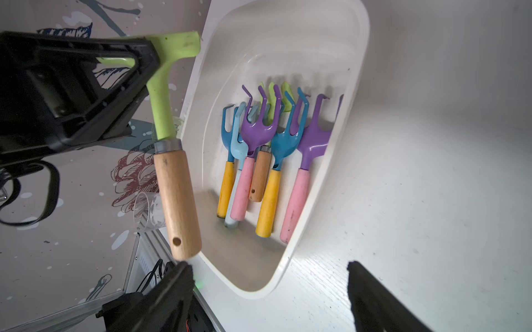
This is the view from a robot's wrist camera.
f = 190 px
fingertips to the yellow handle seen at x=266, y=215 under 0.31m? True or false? true
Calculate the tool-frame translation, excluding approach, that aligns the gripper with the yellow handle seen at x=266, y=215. 0.001m to the right and 0.103m down
